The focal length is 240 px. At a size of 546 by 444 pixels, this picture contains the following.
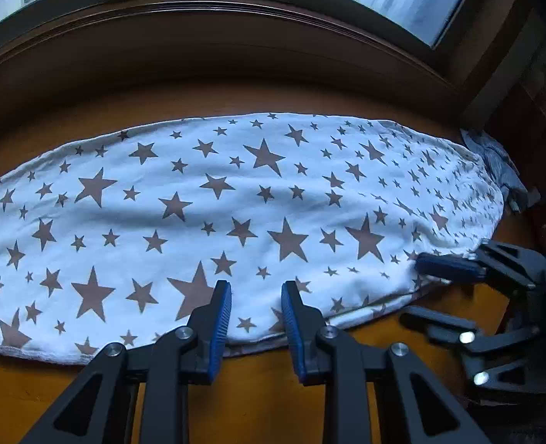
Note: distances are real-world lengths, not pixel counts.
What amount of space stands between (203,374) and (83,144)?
23.5cm

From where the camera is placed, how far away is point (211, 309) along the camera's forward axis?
11.3 cm

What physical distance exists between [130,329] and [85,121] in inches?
8.81

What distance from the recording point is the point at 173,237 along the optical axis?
0.170 meters

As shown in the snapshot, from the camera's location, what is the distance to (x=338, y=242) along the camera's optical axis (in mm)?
194

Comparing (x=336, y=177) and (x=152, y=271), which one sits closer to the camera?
(x=152, y=271)

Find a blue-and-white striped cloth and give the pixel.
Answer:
(501, 168)

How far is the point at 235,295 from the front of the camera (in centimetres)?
15.4

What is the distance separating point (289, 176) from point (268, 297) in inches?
4.31

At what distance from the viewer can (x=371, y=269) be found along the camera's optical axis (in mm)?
182

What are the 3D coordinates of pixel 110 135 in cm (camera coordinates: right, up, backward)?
(-15.9, 8.6, -18.3)

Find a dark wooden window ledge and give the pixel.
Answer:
(223,44)

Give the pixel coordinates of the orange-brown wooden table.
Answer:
(246, 388)

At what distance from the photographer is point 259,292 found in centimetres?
15.9

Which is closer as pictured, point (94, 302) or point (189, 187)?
point (94, 302)

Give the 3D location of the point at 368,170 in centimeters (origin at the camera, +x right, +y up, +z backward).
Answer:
(10.9, 5.9, -25.0)

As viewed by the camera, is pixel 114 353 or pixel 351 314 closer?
pixel 114 353

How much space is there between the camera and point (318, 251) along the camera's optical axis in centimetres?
18.7

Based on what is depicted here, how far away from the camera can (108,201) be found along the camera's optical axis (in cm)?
16.1

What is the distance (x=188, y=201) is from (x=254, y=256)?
6.9 centimetres
